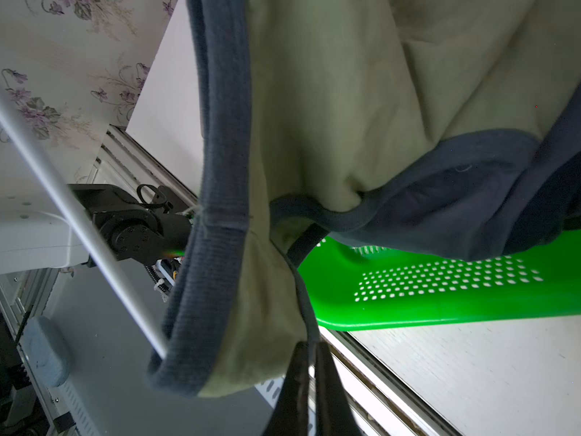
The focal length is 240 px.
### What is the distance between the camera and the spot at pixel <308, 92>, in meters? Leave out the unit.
0.118

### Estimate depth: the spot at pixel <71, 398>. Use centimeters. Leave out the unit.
54.1

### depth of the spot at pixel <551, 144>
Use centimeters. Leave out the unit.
13.0

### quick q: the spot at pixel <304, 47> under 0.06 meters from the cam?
no

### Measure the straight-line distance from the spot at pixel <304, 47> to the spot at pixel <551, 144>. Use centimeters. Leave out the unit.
15.1

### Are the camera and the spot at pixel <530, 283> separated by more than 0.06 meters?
yes

